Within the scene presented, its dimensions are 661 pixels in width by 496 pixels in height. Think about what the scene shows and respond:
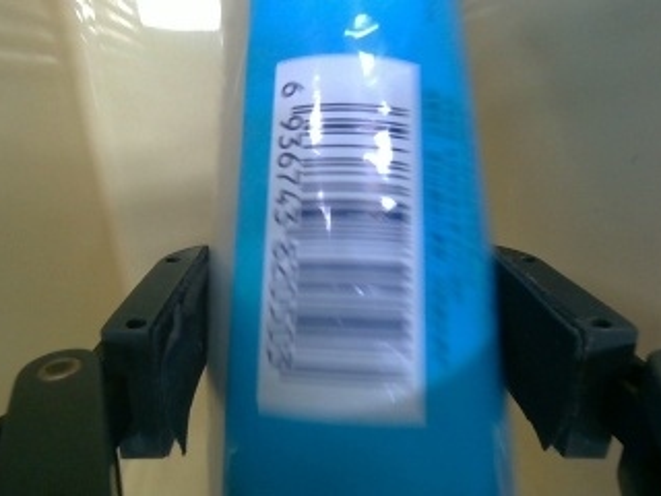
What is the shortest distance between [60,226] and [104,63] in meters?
0.073

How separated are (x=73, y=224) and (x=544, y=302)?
16.5 cm

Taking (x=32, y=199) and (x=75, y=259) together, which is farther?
(x=75, y=259)

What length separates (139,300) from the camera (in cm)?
7.6

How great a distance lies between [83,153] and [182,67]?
0.056 meters

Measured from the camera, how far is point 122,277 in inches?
8.29

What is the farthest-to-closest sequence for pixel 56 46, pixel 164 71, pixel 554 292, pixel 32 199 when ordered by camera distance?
pixel 164 71 > pixel 56 46 > pixel 32 199 > pixel 554 292

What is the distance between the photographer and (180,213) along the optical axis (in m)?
0.208

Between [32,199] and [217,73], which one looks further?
[217,73]

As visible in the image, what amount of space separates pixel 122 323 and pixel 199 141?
0.479ft

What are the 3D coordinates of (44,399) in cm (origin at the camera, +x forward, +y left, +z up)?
(5.6, 3.8, -2.0)

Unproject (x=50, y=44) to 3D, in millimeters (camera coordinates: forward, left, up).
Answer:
(160, 106, 77)

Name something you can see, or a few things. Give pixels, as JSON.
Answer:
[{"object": "tube", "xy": [358, 257]}]

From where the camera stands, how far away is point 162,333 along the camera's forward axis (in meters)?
0.070

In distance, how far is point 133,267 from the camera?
211 millimetres

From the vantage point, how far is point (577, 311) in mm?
76

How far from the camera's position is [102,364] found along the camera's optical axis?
0.066 m

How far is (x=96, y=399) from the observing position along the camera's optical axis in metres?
0.057
